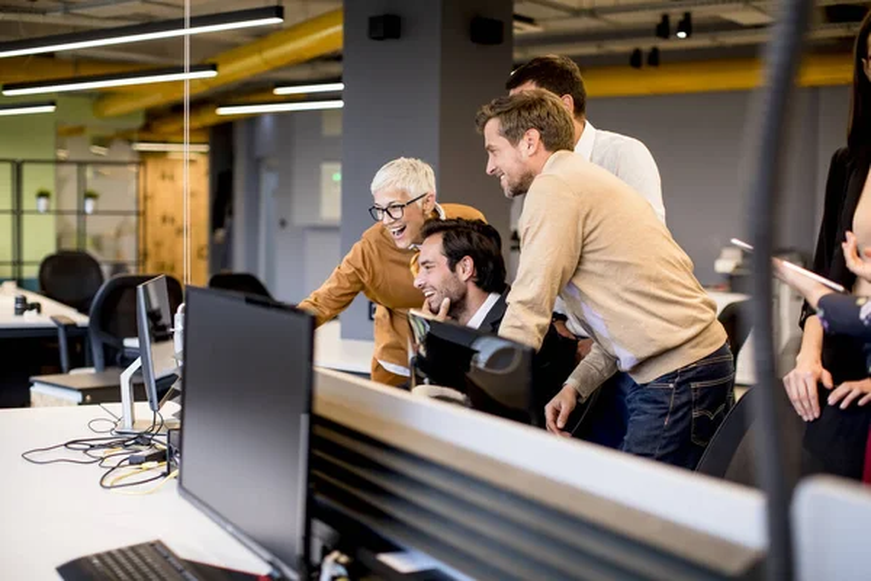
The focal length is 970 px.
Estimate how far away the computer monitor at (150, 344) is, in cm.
243.0
